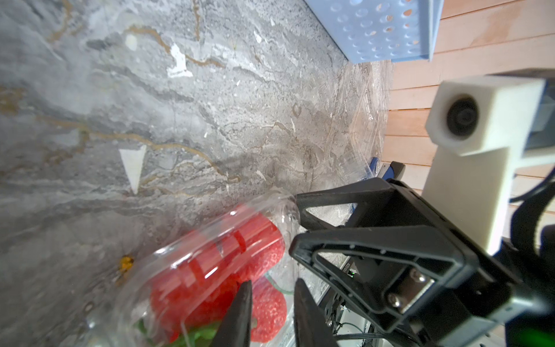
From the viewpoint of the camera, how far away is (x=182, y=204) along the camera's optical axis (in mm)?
103

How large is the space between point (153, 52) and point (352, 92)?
253 millimetres

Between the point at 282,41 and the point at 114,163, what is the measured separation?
13.1 centimetres

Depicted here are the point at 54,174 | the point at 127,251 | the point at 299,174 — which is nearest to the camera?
the point at 54,174

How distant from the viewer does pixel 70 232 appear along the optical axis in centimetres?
7.1

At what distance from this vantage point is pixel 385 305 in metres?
0.11

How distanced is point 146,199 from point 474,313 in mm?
166

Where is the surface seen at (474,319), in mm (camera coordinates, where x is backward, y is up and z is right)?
(-93, -64, 97)

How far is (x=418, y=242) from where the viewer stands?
0.10m

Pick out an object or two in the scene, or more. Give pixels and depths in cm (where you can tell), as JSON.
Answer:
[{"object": "filled container", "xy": [216, 252]}, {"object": "packed strawberries", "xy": [268, 303], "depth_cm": 12.3}]

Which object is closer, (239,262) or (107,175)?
(107,175)

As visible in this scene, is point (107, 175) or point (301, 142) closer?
point (107, 175)

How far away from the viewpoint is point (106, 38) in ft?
0.23

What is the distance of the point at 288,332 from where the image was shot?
0.738 feet

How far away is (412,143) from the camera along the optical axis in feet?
1.73

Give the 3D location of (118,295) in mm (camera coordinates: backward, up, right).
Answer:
(-85, -49, -68)

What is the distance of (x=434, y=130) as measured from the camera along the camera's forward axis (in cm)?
11.0
